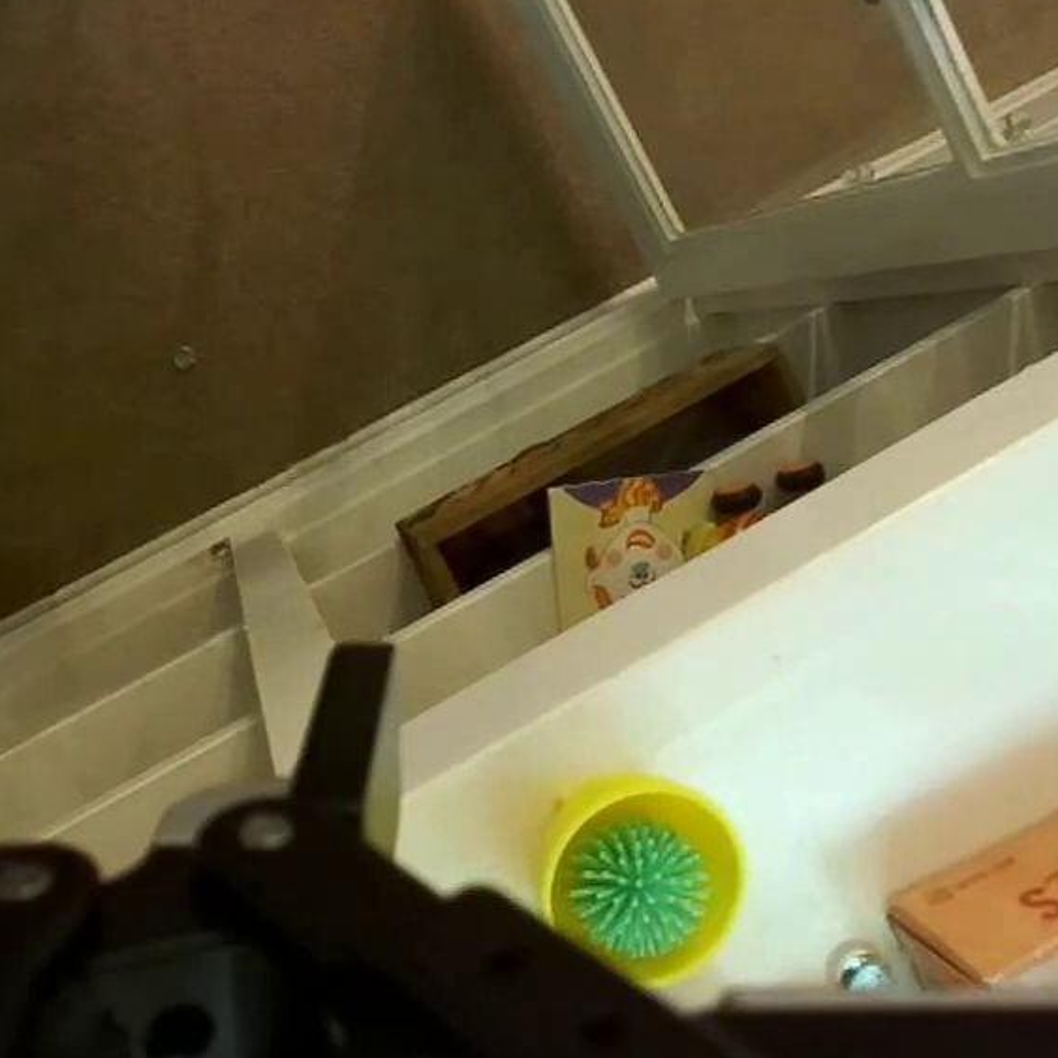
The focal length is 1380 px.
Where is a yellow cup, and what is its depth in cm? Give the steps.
Pixel: (733, 874)
Endpoints: (552, 813), (729, 927)
Size in pixels = sqrt((729 - 552)^2 + (927 - 813)^2) = 211 px
True size: about 6.0 cm
Depth = focal length * true size / size in pixels = 1380 * 6.0 / 211 = 39.2 cm
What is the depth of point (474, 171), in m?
1.421
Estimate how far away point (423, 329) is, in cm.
142.7
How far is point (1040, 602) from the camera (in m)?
0.417
